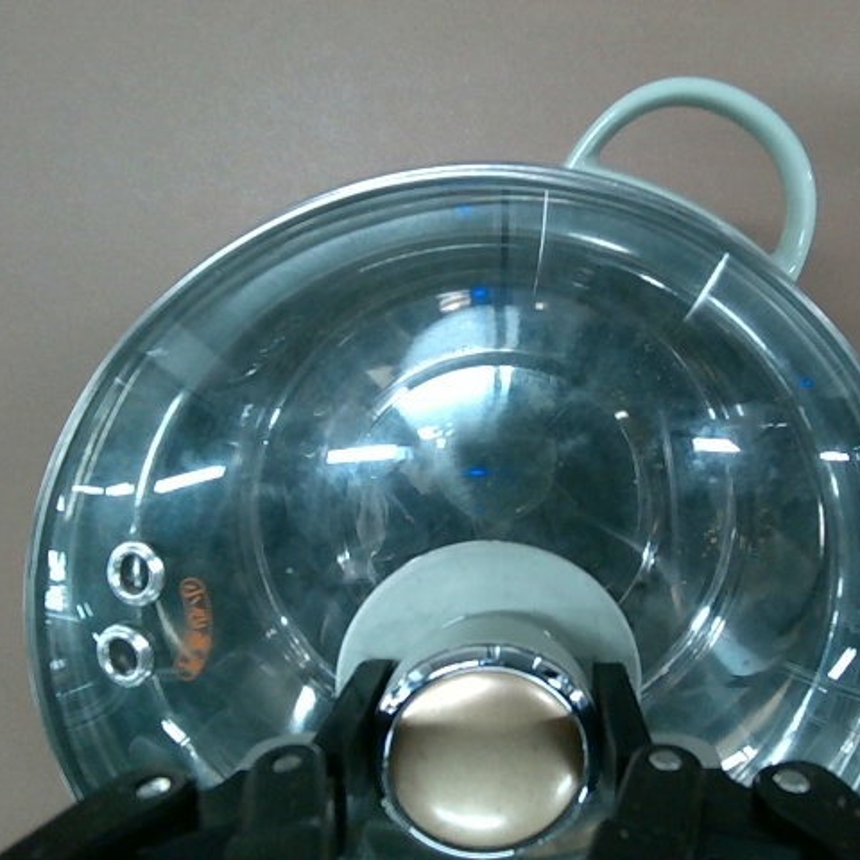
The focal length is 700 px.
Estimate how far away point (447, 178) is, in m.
0.172
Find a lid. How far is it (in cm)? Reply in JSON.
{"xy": [495, 411], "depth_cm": 21.6}
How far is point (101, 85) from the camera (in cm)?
28.2
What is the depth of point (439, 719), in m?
0.134
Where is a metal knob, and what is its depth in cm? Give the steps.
Position in the image: (488, 762)
Endpoints: (417, 825), (553, 690)
Size in the image = √((553 − 417)² + (825 − 690)²) = 192 px
Actual size ≈ 3.8 cm
Distance = focal length × actual size / size in the image = 700 × 3.8 / 192 = 13.9 cm
